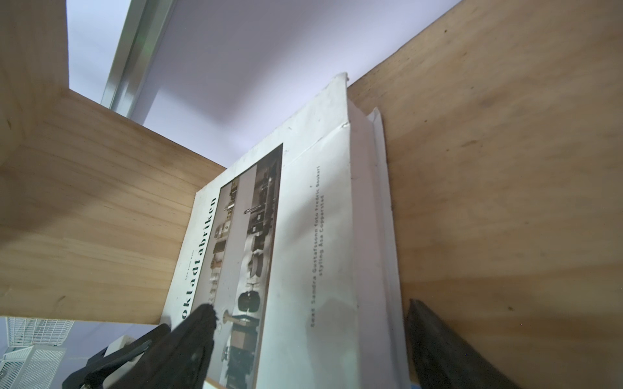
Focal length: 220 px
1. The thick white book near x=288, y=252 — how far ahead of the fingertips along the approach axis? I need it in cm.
3.3 cm
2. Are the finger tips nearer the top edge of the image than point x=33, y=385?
yes
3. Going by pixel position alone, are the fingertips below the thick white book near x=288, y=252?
yes
